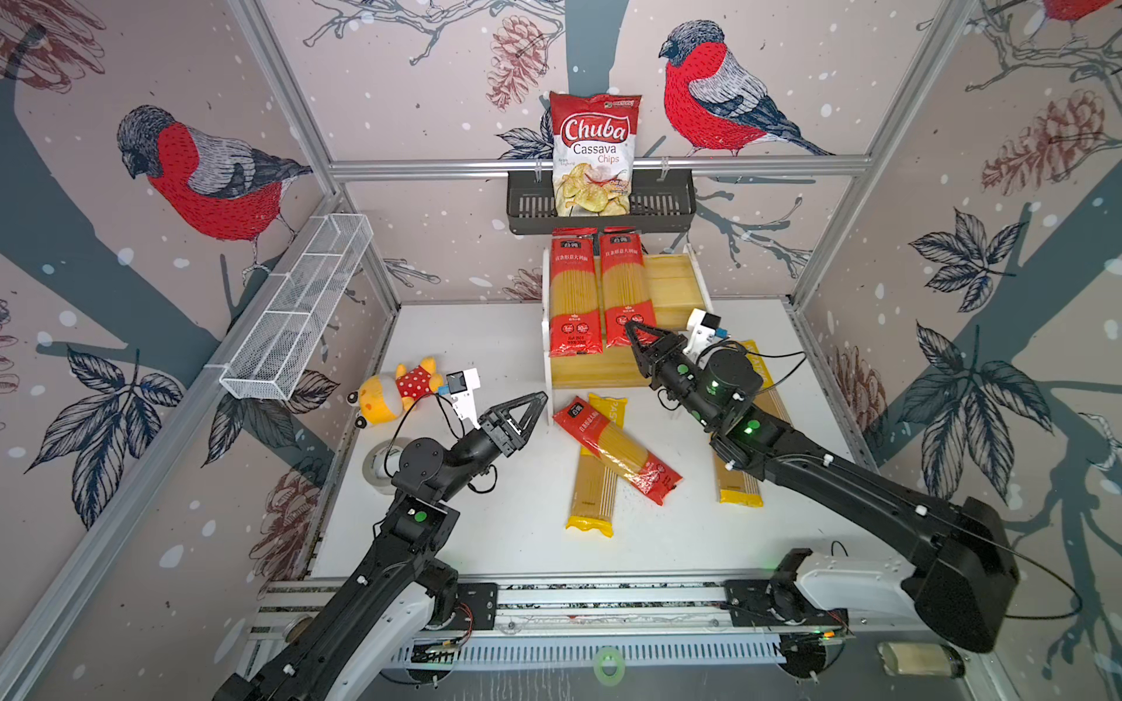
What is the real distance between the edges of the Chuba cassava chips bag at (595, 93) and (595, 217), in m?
0.241
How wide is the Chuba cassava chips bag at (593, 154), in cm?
17.0
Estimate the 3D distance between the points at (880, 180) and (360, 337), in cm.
134.1
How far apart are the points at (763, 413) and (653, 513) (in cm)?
37.1
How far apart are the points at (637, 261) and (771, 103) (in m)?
0.450
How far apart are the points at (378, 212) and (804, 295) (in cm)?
118.1
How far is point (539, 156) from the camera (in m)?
0.961
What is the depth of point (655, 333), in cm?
67.6
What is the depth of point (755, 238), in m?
1.133
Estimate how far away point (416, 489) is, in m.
0.520
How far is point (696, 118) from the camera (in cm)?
90.6
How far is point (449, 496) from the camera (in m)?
0.607
